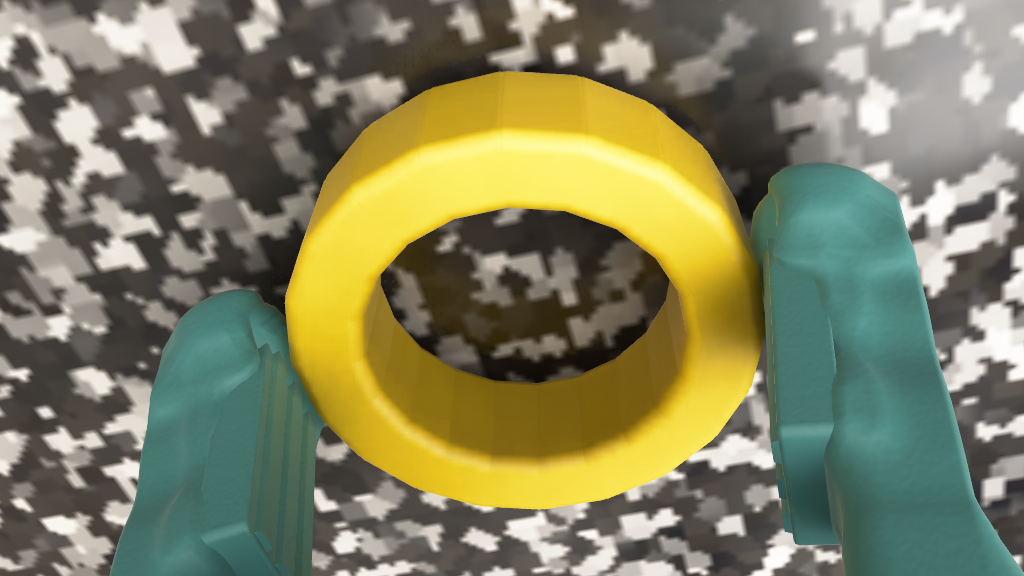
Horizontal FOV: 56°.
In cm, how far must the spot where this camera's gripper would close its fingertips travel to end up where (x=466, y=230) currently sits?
1.4

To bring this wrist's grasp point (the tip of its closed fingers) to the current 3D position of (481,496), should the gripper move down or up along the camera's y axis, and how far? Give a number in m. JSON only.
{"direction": "down", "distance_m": 0.026}

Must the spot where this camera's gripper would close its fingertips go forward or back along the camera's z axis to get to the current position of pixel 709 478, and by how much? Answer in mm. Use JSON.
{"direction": "forward", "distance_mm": 34}

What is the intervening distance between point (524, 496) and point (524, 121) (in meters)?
0.05

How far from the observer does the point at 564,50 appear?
0.12 m

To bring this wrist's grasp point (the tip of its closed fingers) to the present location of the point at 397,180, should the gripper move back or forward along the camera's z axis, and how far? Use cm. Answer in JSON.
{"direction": "back", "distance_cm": 2.1}

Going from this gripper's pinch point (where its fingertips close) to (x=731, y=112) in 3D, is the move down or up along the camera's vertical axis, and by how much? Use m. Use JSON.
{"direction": "up", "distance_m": 0.024}

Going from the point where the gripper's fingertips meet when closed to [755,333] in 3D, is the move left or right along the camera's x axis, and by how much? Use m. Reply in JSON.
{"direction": "right", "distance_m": 0.027}

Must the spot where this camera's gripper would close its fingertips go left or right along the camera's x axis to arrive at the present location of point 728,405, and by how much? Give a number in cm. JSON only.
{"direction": "right", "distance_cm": 2.5}

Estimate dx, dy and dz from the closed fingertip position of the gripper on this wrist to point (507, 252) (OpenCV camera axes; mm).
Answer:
(-2, -7, 9)

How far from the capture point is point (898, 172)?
124 millimetres

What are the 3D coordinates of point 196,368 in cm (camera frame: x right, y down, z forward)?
(-3.7, 0.9, 11.3)

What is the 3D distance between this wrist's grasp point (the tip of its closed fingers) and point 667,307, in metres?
0.02

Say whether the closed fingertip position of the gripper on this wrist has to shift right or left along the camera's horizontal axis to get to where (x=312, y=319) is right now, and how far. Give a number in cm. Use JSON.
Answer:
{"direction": "left", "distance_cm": 2.5}

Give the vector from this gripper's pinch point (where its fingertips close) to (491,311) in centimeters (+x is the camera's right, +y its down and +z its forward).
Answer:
(-0.4, 0.1, 1.5)

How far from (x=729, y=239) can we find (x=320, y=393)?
0.174ft

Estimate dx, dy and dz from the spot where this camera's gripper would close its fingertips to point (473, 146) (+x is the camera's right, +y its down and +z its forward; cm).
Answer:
(-0.6, -1.7, -2.3)

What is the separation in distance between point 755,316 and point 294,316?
2.12 inches

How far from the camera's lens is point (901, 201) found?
0.13 metres

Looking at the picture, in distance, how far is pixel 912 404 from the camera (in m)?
0.08
